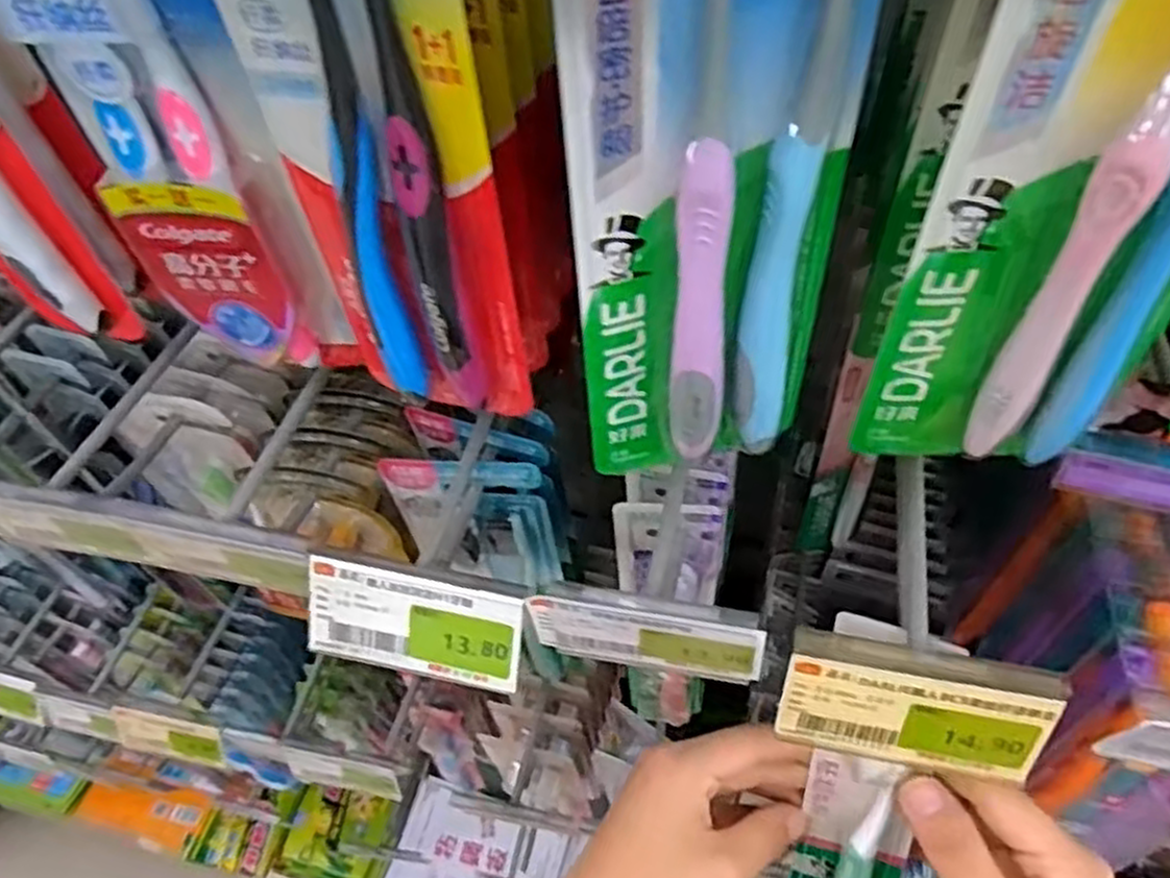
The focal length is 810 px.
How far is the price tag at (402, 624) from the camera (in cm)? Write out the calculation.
Edges: (309, 601), (521, 647)
True size ≈ 7.9 cm
Size in pixels = sqrt((521 - 309)^2 + (647 - 601)^2) = 217 px
Distance from the camera = focal length * true size / size in pixels = 810 * 7.9 / 217 = 29.5 cm
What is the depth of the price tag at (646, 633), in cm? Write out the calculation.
Edges: (530, 621), (763, 659)
True size ≈ 8.2 cm
Size in pixels = sqrt((763 - 530)^2 + (659 - 621)^2) = 236 px
Distance from the camera = focal length * true size / size in pixels = 810 * 8.2 / 236 = 28.1 cm
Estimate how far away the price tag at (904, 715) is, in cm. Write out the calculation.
Edges: (784, 682), (1053, 732)
True size ≈ 8.8 cm
Size in pixels = sqrt((1053 - 784)^2 + (732 - 682)^2) = 274 px
Distance from the camera = focal length * true size / size in pixels = 810 * 8.8 / 274 = 26.0 cm
